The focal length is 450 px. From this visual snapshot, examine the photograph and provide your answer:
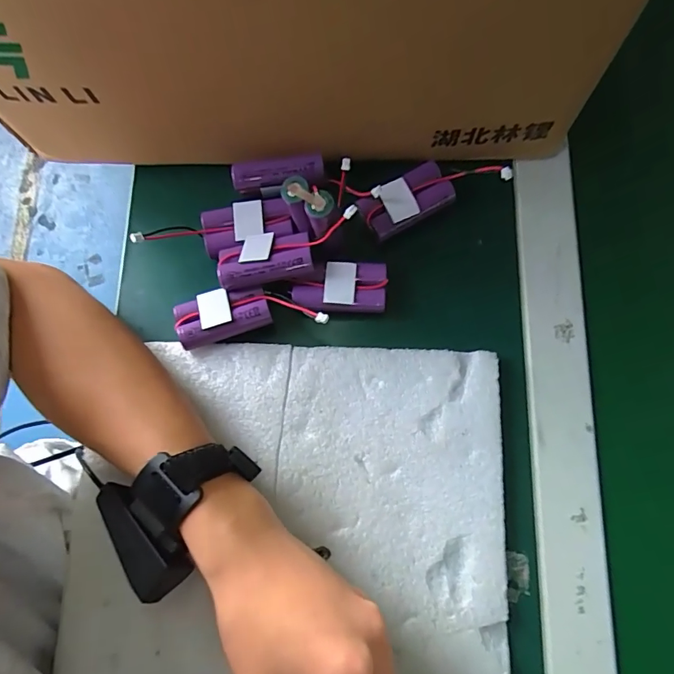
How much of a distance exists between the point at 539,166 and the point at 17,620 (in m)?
0.463

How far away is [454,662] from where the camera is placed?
0.845ft

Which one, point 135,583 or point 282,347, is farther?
point 282,347

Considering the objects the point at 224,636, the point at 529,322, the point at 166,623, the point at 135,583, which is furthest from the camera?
the point at 529,322

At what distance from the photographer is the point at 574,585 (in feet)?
0.915

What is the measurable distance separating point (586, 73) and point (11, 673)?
470 millimetres

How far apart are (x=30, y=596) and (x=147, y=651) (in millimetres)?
83

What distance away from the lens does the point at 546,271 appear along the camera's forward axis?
340 mm

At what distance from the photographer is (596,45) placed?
0.278m

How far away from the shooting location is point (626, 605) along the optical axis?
518 mm

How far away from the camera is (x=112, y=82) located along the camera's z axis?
0.285 m

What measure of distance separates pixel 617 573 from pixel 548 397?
0.387 m

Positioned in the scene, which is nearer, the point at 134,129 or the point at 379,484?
the point at 379,484

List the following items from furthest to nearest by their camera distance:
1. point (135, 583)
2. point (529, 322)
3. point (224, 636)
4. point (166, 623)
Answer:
point (529, 322) → point (166, 623) → point (135, 583) → point (224, 636)

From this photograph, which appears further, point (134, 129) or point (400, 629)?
point (134, 129)

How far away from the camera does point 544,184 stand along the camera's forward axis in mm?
357

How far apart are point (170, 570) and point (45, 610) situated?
11.5 centimetres

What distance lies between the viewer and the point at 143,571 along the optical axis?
235 mm

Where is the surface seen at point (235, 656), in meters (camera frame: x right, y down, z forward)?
(-0.048, 0.152, 0.199)

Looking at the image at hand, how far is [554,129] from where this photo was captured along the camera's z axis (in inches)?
13.12

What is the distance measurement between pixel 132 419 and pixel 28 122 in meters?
0.232

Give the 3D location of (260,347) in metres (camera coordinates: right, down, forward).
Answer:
(-0.055, 0.009, 0.317)

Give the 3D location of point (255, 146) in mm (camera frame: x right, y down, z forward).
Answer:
(-62, -140, 350)
